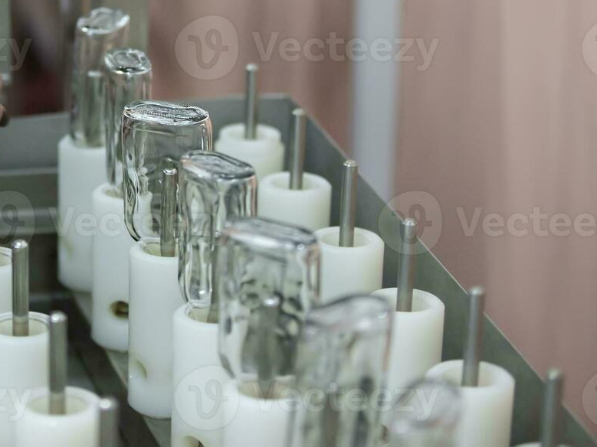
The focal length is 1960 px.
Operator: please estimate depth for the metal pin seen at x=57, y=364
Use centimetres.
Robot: Depth: 105.6 cm.
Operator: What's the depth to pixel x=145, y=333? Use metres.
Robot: The camera is 1.186 m from pixel x=145, y=333.
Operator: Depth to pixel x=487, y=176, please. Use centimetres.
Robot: Roughly 183.3 cm from the viewpoint.
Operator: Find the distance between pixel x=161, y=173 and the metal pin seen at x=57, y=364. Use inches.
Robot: That's roughly 6.9 in.
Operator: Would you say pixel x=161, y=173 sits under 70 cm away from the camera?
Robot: No
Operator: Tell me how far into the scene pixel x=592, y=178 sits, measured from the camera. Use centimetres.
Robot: Pixel x=592, y=178 sits about 162.2 cm away.
